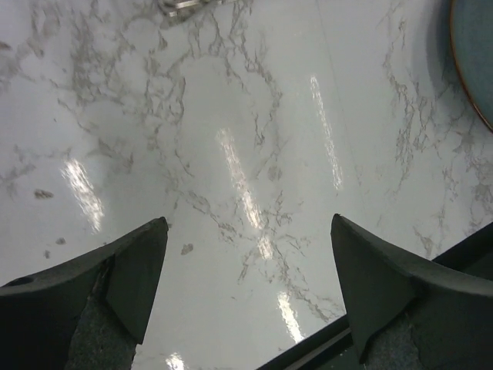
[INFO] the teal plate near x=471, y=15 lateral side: Right.
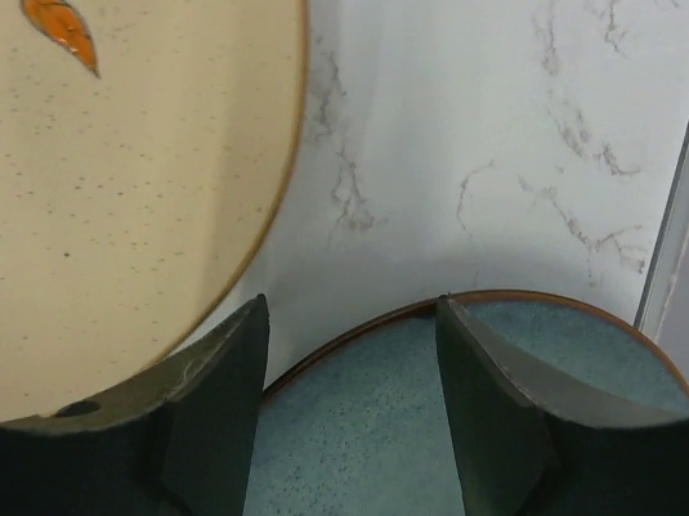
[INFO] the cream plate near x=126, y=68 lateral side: Left.
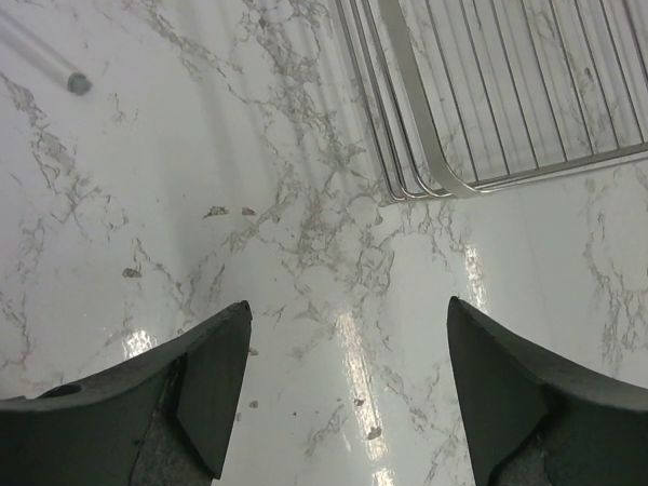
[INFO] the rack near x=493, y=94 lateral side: Right.
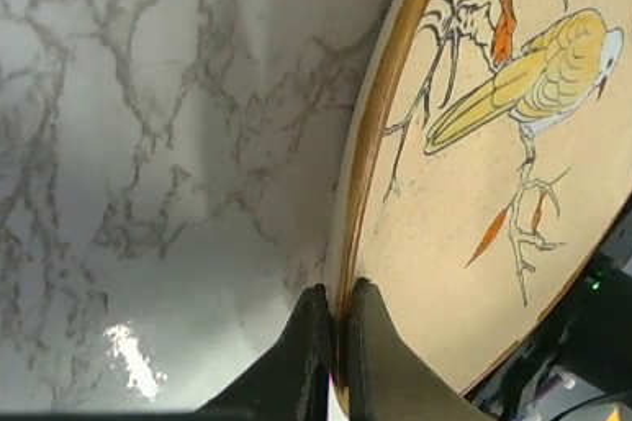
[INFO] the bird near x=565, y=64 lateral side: Right.
